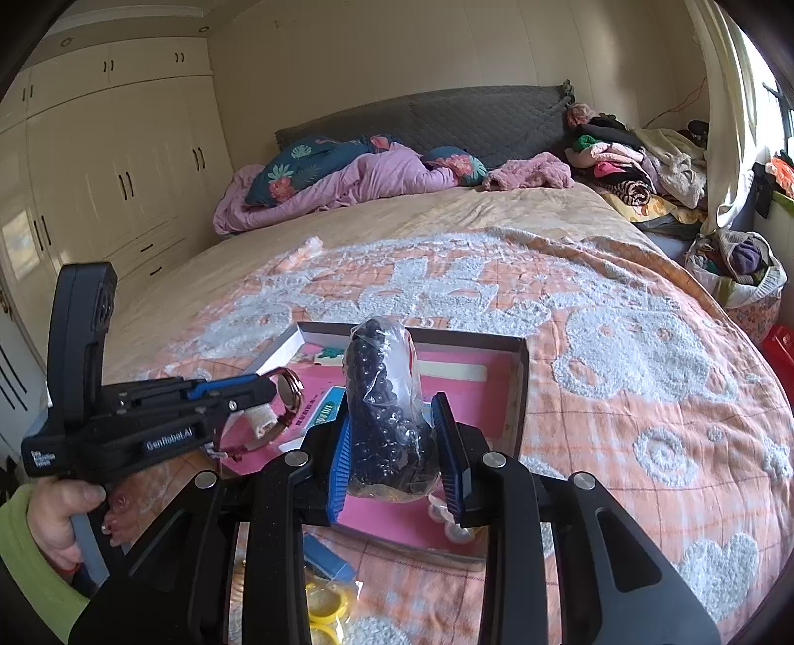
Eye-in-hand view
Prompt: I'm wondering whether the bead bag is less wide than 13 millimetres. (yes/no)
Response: no

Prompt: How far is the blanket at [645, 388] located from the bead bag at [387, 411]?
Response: about 304 millimetres

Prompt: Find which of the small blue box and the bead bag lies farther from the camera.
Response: the small blue box

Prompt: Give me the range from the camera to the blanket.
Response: about 237 millimetres

